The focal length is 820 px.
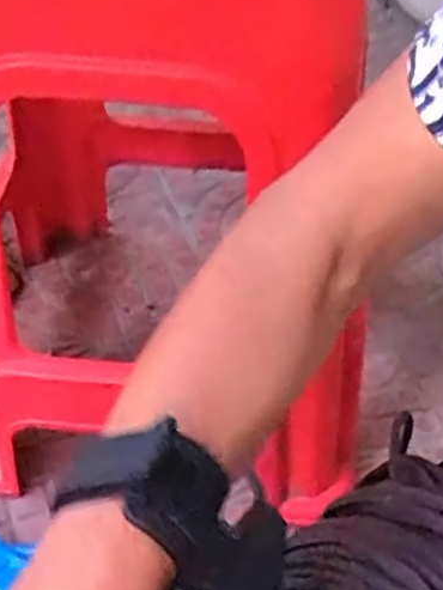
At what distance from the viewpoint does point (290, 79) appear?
0.56 m

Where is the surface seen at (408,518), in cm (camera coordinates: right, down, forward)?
(7.9, 9.4, 33.5)

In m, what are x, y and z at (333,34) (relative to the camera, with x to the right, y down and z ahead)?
(0.070, -0.161, 0.554)

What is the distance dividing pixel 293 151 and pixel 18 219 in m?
0.45

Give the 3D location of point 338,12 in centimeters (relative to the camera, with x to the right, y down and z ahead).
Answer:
(7.2, -17.1, 54.5)

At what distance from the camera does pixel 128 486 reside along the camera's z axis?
0.24 m

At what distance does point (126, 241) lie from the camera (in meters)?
1.06

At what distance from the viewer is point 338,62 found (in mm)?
572

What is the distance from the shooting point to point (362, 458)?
834mm

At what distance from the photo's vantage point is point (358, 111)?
324 mm

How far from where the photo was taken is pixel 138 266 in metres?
1.03

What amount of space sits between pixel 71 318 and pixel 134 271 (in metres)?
0.11

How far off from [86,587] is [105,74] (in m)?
0.37

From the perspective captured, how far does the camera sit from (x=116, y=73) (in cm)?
52.9

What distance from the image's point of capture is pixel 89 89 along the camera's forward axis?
536 mm
